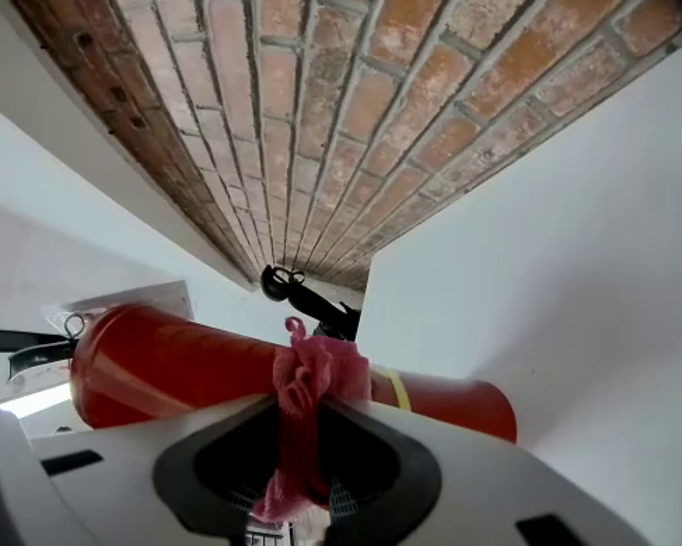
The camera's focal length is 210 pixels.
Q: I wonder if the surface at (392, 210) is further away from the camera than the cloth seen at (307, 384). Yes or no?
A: Yes.
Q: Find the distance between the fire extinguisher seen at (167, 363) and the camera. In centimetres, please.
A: ~9.9 centimetres.
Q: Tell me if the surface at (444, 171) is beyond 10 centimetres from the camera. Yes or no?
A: Yes.
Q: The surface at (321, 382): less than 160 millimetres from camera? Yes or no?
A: Yes.
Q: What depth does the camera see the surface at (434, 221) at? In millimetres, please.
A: ~435 millimetres.
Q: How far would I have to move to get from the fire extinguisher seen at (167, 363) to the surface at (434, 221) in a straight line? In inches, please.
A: ~19.0 inches.
